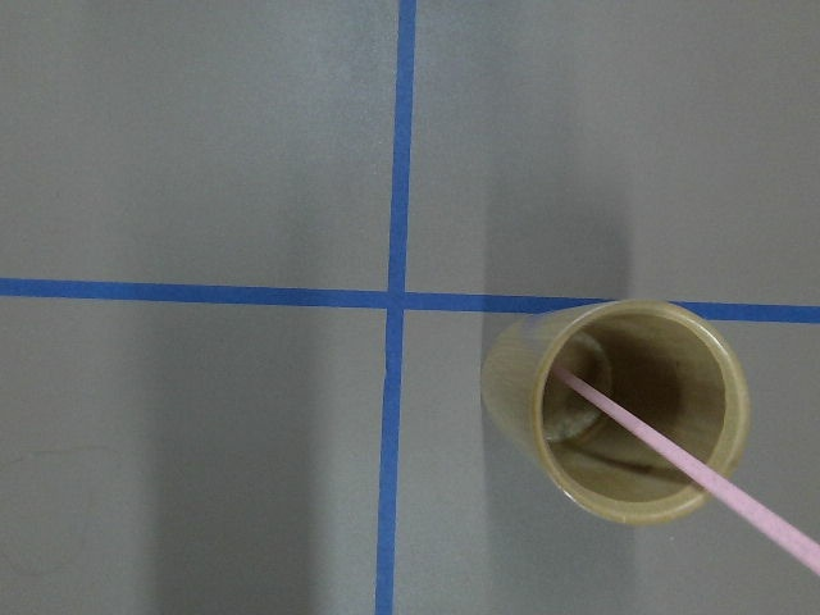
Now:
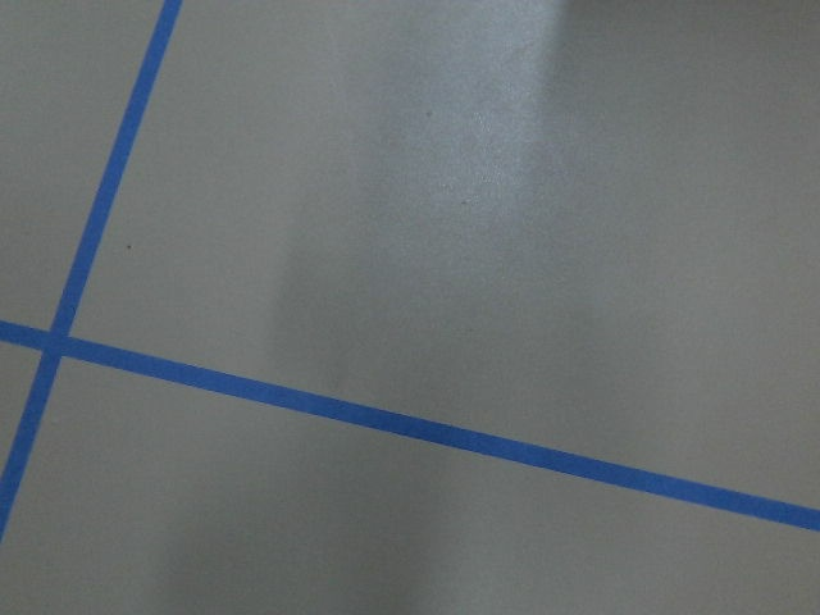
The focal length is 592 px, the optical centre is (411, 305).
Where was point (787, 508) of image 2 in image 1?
[356, 294]
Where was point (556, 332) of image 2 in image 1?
[135, 181]
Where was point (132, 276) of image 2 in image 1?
out of view
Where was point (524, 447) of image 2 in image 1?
[120, 286]
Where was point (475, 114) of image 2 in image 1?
out of view
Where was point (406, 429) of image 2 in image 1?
[14, 290]
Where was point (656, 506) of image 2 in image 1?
[242, 314]
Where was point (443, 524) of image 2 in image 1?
[60, 363]
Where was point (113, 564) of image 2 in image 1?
out of view
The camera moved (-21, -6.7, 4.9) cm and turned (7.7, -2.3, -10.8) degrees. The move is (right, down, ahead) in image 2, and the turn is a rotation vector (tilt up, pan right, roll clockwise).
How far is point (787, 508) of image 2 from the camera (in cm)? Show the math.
Same point in image 1: (356, 294)
Lens distortion: small
Corrected for the turn = (356, 294) rotated by (-7.7, 2.3, 10.8) degrees = (375, 365)
Shift in x = 375 - 787 = -412 px
Pixels from centre = 375 - 411 = -36 px
Depth = (focal length × move right - pixels from centre × move ahead) / shift = (592 × (-21) - (-36) × 4.9) / (-412) = (-12432 - (-176.4)) / (-412) = -12255.6 / (-412) = 29.7 cm
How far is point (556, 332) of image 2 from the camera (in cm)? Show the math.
Same point in image 1: (135, 181)
Lens distortion: small
Corrected for the turn = (135, 181) rotated by (-7.7, 2.3, 10.8) degrees = (189, 218)
Shift in x = 189 - 556 = -367 px
Pixels from centre = 189 - 411 = -222 px
Depth = (focal length × move right - pixels from centre × move ahead) / shift = (592 × (-21) - (-222) × 4.9) / (-367) = (-12432 - (-1087.8)) / (-367) = -11344.2 / (-367) = 30.9 cm
